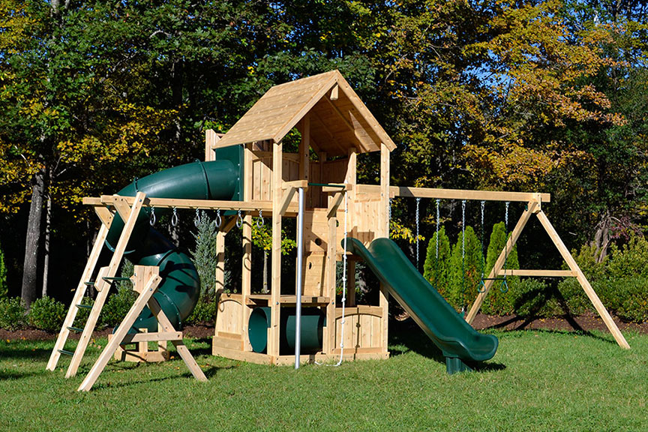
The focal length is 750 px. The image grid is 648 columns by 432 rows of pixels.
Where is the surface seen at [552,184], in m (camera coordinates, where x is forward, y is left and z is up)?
(24.44, -7.48, 1.02)

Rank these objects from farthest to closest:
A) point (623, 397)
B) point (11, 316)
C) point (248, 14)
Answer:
point (248, 14) → point (11, 316) → point (623, 397)

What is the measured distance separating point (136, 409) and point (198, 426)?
3.33ft

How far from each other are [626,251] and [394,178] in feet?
21.1

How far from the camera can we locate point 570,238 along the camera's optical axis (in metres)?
25.9

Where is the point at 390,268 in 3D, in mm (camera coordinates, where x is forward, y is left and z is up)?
(10789, -960, -754)

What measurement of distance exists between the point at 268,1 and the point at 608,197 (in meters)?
11.6

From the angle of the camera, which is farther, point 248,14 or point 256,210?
point 248,14

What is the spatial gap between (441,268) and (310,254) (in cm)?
763

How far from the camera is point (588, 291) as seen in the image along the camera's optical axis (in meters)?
12.8

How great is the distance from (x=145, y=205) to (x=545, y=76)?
1292cm

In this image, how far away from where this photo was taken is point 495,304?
16.9m

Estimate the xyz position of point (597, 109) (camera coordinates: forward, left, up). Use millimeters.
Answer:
(21453, -7861, 3073)

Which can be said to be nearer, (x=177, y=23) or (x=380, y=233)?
(x=380, y=233)

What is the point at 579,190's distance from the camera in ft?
77.2

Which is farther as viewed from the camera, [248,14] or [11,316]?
[248,14]

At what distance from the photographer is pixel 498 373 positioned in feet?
32.1

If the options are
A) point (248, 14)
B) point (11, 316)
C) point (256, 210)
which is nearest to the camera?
point (256, 210)

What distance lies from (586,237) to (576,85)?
6.16 m

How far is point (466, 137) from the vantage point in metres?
21.2

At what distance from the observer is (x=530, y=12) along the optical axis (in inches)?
816

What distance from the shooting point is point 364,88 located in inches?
677

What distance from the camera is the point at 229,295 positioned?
1163 centimetres
